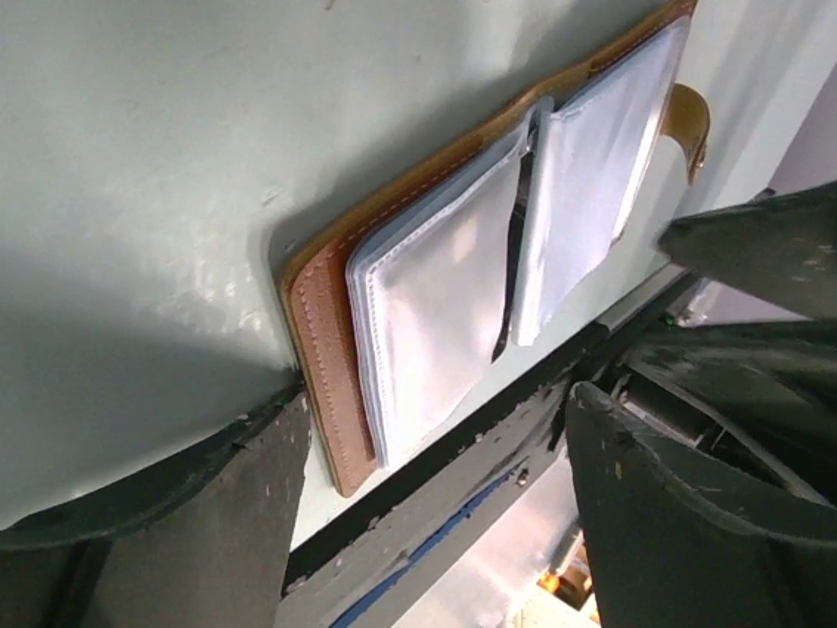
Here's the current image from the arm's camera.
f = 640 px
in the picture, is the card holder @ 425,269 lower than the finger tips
no
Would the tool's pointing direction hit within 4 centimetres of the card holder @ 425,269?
yes
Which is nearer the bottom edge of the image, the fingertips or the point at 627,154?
the fingertips
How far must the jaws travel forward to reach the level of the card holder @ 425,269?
0.021 metres
